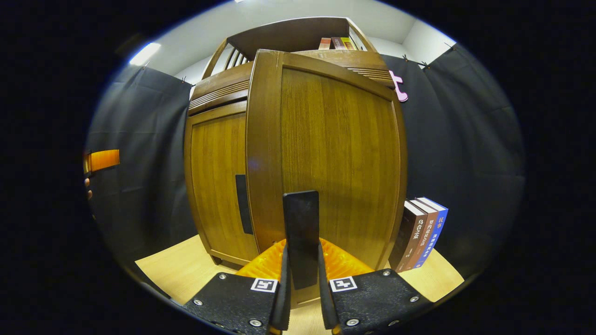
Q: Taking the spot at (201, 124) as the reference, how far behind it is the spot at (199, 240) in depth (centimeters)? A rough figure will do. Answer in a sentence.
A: The depth of the spot at (199, 240) exceeds that of the spot at (201, 124) by 28cm.
